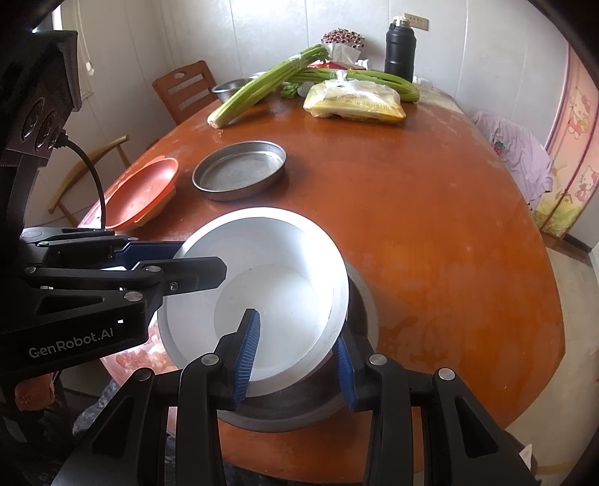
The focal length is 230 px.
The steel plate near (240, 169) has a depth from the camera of 13 inches.
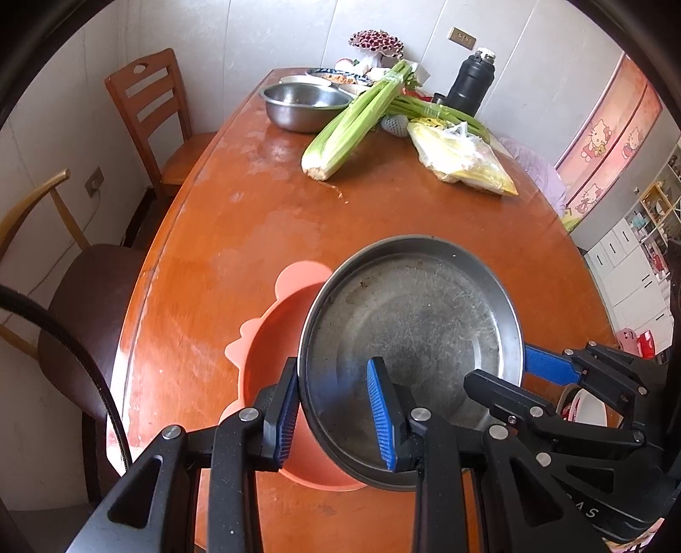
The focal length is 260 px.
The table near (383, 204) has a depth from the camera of 13 inches.
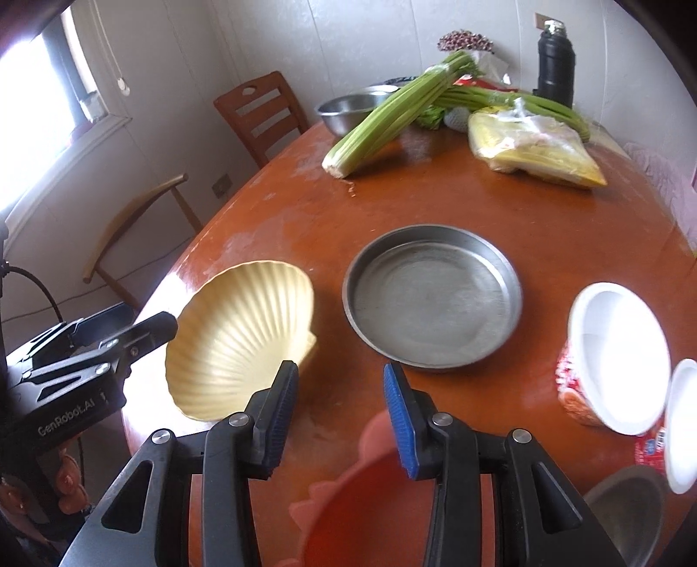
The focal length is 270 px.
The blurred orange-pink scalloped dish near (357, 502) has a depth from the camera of 5 inches.
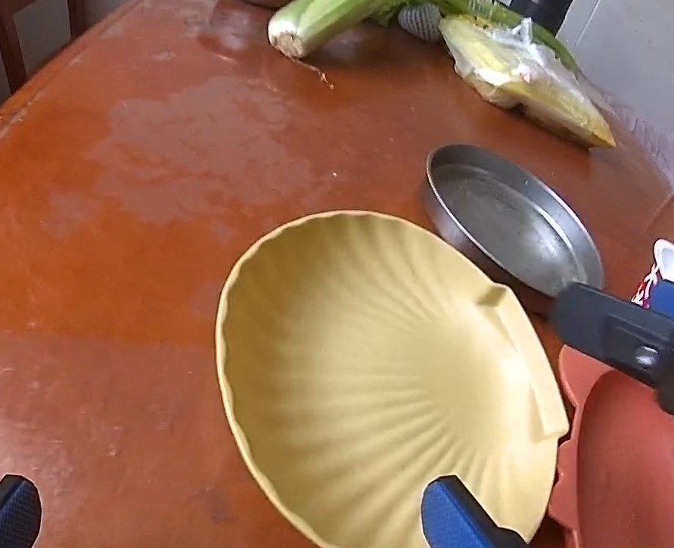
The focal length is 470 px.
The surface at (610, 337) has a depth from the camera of 5 inches.
